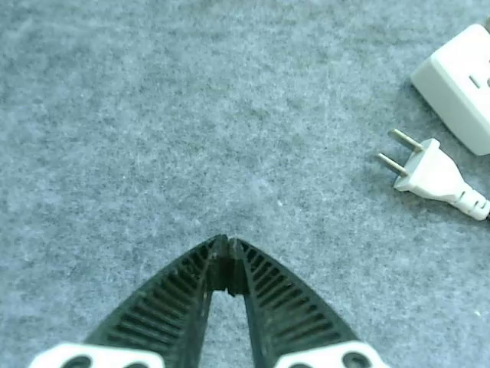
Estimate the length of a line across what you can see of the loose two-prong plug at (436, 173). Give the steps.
Physical size ≈ 2.0 cm
Opposite edges: (427, 199), (445, 153)
Size in the image = √((445 - 427)² + (199 - 153)²) = 49 px
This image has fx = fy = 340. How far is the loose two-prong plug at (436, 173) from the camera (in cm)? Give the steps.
Depth = focal length · physical size / size in the image = 340 · 2.0 / 49 = 13.9 cm
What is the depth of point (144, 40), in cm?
16.0
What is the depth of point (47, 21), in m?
0.160
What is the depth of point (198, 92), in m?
0.156
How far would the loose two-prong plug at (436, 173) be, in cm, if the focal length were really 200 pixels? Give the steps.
Depth = focal length · physical size / size in the image = 200 · 2.0 / 49 = 8.2 cm
